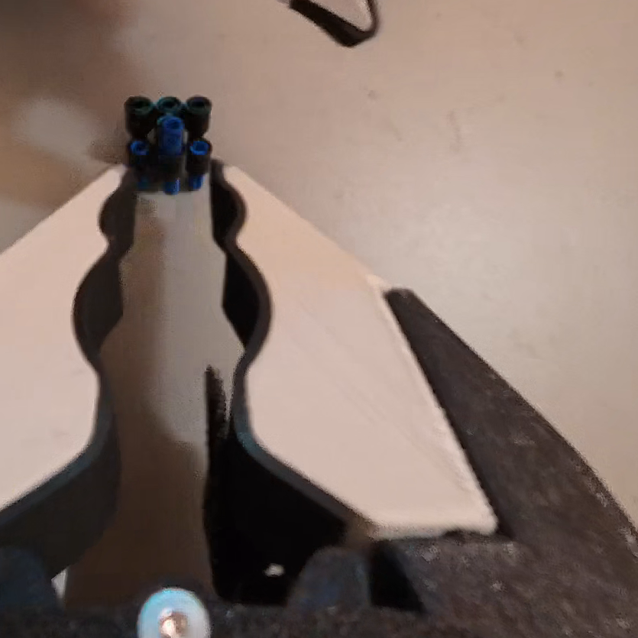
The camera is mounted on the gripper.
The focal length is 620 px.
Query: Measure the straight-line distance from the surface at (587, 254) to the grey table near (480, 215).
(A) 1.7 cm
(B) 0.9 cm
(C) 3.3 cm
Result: C
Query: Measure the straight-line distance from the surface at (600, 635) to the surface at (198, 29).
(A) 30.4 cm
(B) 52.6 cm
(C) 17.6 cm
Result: C
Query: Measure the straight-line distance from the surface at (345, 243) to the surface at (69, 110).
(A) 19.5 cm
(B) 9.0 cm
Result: B
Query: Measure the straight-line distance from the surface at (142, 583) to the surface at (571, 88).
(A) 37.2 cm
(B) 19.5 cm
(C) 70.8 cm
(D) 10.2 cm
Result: B
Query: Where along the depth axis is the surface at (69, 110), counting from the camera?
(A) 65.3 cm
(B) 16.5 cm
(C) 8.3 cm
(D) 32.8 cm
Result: B
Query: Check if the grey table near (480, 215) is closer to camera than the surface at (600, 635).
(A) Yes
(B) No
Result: B
